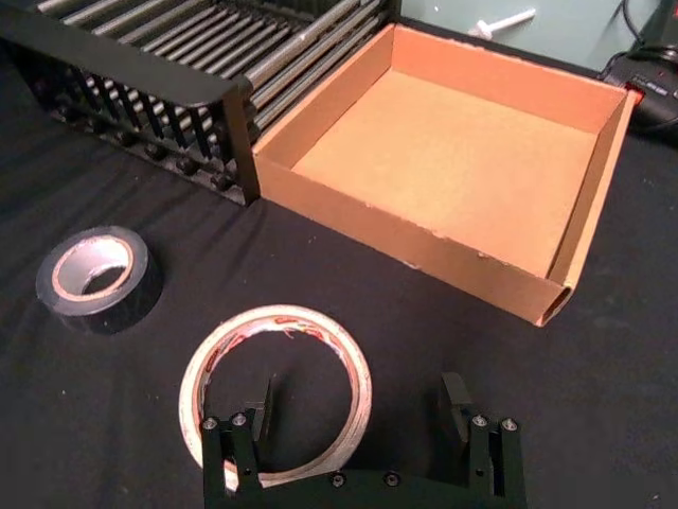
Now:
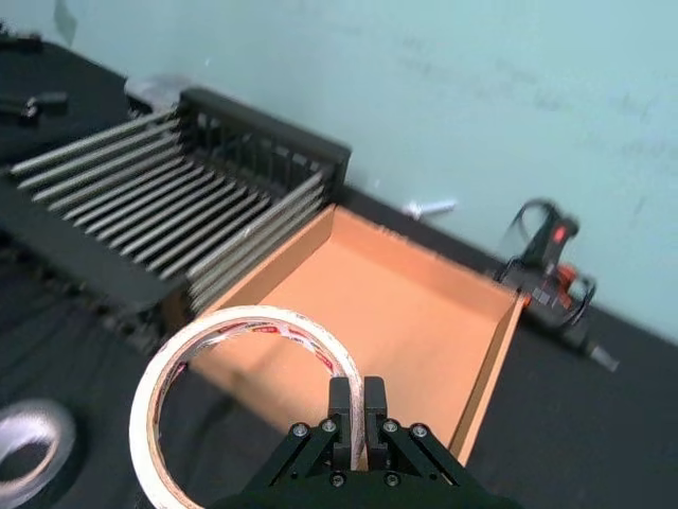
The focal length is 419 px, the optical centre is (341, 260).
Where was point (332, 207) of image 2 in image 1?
[391, 25]
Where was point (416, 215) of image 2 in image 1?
[487, 35]
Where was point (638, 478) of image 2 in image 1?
out of view
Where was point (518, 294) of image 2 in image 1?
[629, 87]
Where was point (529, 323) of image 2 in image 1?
[639, 124]
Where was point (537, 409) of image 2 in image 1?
[657, 212]
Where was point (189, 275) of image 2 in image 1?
[249, 76]
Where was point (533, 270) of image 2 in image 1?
[645, 62]
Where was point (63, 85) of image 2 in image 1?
out of view
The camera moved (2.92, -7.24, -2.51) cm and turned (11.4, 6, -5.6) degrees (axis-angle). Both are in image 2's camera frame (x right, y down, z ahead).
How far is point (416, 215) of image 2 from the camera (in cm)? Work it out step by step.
Same point in image 1: (487, 35)
Lens distortion: small
With the camera's turn undone = (487, 35) rotated by (-11.4, -6, 5.6) degrees = (445, 149)
Shift in y = 149 - 215 = -66 px
Pixels from centre = 149 - 260 = -111 px
Depth = (focal length × move down - pixels from centre × move ahead) / shift = (419 × (-7.24) - (-111) × (-2.51)) / (-66) = (-3033.56 - 278.61) / (-66) = -3312.17 / (-66) = 50.2 cm
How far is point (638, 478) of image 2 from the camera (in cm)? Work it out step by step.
Same point in image 1: out of view, so can't triangulate
Depth ≈ 29.6 cm
